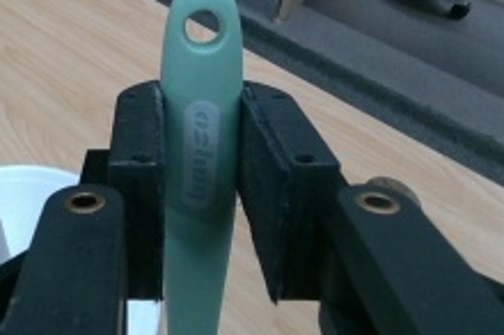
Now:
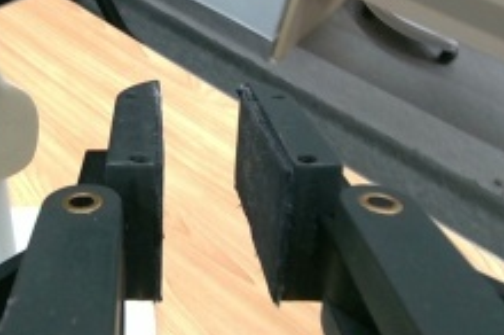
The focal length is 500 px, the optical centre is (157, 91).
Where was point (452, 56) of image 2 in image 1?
[465, 10]
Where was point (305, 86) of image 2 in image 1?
[313, 45]
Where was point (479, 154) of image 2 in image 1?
[495, 110]
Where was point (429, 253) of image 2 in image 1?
on the gripper
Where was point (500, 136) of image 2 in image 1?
out of view
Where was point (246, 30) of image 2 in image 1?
out of view
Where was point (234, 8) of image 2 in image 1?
out of view
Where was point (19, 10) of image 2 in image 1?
out of view
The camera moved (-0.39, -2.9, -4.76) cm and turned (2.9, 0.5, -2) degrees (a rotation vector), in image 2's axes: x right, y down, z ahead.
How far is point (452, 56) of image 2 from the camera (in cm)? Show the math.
Match in image 1: (465, 10)
Lens distortion: small
With the camera's turn undone = (465, 10) rotated by (-2.9, -0.5, 2) degrees = (459, 47)
Shift in y = 47 − 56 = -9 px, too small to triangulate
Depth by eye ≈ 175.2 cm
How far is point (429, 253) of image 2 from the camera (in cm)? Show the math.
Match in image 1: it moves with the camera, so can't triangulate
Depth by eye ≈ 5.8 cm
